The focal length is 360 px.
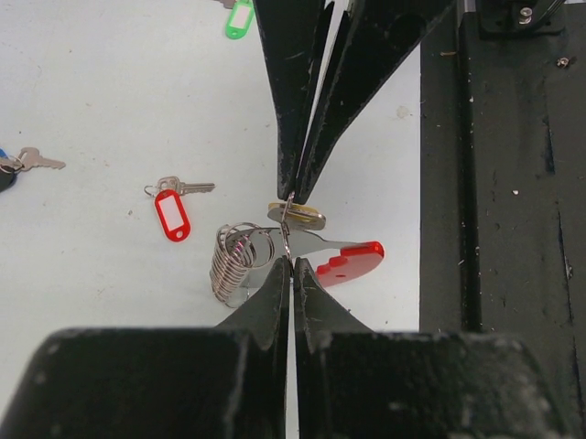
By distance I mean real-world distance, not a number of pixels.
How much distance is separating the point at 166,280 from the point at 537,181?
0.31 m

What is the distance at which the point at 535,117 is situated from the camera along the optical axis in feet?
0.98

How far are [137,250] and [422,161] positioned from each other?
0.25 m

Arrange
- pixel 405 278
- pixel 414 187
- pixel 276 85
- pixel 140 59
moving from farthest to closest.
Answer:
pixel 140 59 → pixel 414 187 → pixel 405 278 → pixel 276 85

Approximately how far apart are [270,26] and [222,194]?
0.24m

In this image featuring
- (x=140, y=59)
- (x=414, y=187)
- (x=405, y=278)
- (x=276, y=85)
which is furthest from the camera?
(x=140, y=59)

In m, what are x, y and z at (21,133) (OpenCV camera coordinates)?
(-0.277, -0.090, 0.356)

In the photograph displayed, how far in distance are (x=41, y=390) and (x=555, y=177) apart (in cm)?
34.0

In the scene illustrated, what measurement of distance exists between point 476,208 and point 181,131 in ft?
0.88

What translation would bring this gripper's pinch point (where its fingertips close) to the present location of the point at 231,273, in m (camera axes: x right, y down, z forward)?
(-0.034, 0.011, 0.047)

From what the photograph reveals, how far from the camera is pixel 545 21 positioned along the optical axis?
31.7 centimetres

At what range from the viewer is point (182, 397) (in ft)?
0.10

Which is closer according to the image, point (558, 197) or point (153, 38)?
point (558, 197)

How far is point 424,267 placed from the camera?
27.8cm

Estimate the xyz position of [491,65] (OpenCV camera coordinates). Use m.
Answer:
(0.176, -0.141, 0.319)

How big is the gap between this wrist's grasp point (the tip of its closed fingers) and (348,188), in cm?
16.4

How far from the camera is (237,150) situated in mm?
323

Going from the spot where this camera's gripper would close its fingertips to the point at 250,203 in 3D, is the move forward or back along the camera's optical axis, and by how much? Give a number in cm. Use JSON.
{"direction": "forward", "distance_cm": 15.6}

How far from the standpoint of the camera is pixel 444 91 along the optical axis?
0.33 metres

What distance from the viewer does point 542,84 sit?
12.05 inches

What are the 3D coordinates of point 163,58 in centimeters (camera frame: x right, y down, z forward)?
(-13.7, -16.9, 36.6)

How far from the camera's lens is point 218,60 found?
1.171 ft

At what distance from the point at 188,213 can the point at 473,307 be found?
24.1 cm

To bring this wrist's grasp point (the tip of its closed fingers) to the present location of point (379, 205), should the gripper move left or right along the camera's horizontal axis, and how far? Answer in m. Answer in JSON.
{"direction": "right", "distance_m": 0.070}

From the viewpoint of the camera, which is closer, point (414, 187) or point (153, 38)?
point (414, 187)

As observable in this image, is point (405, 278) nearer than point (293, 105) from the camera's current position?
No

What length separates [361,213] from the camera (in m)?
0.29
